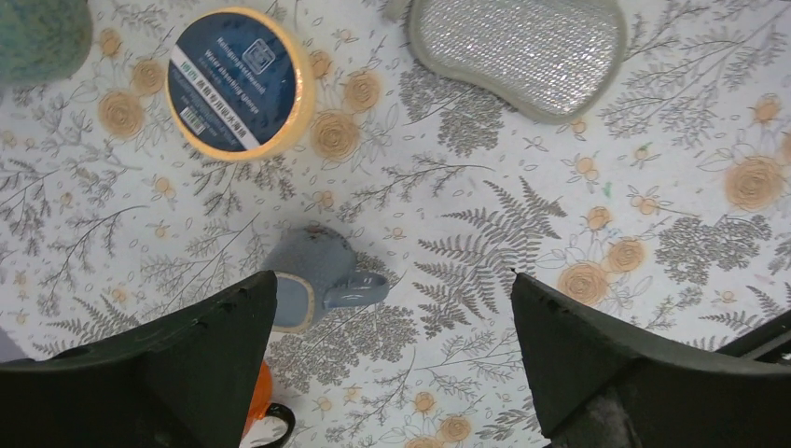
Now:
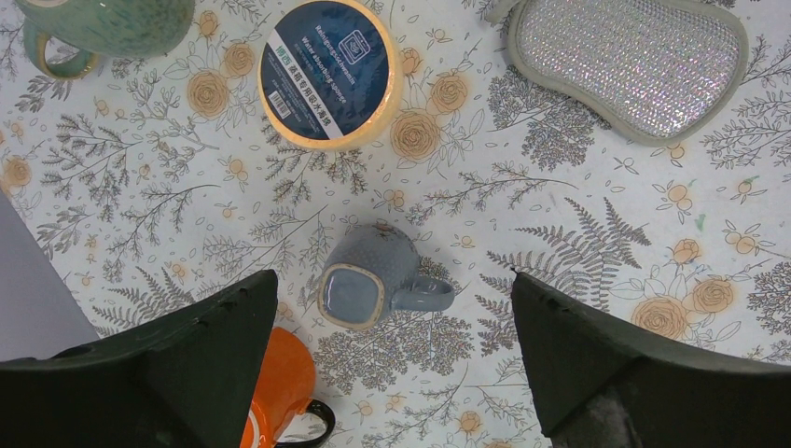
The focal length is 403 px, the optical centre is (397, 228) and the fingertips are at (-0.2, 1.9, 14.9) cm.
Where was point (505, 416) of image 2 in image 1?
[455, 392]
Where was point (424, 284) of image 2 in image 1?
[360, 279]
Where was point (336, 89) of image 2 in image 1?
[247, 99]
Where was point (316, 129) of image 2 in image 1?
[233, 141]
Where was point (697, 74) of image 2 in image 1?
[585, 53]
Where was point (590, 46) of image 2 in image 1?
[486, 35]
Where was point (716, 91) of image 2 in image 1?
[604, 68]
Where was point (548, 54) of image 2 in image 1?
[449, 46]
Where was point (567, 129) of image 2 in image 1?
[478, 115]
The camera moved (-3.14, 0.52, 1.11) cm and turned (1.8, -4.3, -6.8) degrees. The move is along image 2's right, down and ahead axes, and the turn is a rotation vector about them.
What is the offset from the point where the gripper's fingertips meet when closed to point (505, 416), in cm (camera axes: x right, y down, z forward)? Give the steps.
In image 1: (455, 392)
Lens distortion: small
Corrected for the turn = (455, 392) rotated by (-1.8, 4.3, 6.8) degrees = (466, 417)
Parallax in x = 466 - 505 = -39 px
Pixels from centre = 466 - 397 = 69 px
Depth = (focal length * move right - pixels from centre * move ahead) / parallax = (403 * (-3.14) - 69 * 1.11) / (-39) = (-1265.42 - 76.59) / (-39) = -1342.01 / (-39) = 34.4 cm
Right of the camera: about 9.2 cm
Down from the camera: about 16.2 cm
From the fingertips = (right, down, depth) - fingertips = (9.2, 16.2, 34.4) - (-0.2, 1.9, 14.9) = (9.4, 14.3, 19.5) cm
Is that point where the fingertips would close? no
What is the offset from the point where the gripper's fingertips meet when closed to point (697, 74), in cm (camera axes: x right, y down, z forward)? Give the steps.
In image 1: (585, 53)
Lens distortion: small
Corrected for the turn = (585, 53) rotated by (-1.8, 4.3, 6.8) degrees = (640, 87)
Parallax in x = 640 - 697 = -57 px
Pixels from centre = 640 - 397 = 243 px
Depth = (focal length * move right - pixels from centre * move ahead) / parallax = (403 * (-3.14) - 243 * 1.11) / (-57) = (-1265.42 - 269.73) / (-57) = -1535.15 / (-57) = 26.9 cm
Right of the camera: about 20.3 cm
Down from the camera: about -10.5 cm
From the fingertips = (right, down, depth) - fingertips = (20.3, -10.5, 26.9) - (-0.2, 1.9, 14.9) = (20.5, -12.4, 12.0) cm
Is that point where the fingertips would close? no
